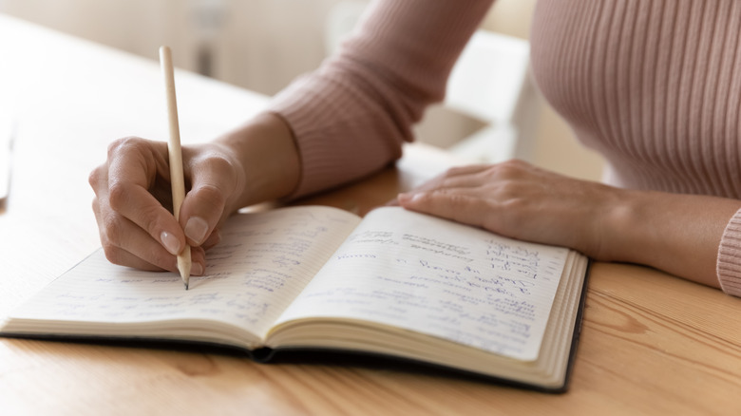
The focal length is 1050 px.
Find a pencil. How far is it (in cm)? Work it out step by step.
Pixel: (175, 155)
Endpoints: (165, 47), (186, 290)
Size in pixels = √((186 − 165)² + (290 − 47)²) = 244 px
Physical size ≈ 15.5 cm
Depth = focal length × physical size ÷ size in pixels = 1050 × 15.5 ÷ 244 = 66.7 cm
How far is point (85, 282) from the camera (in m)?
0.639
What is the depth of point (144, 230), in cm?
63.6
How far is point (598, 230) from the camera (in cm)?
69.3
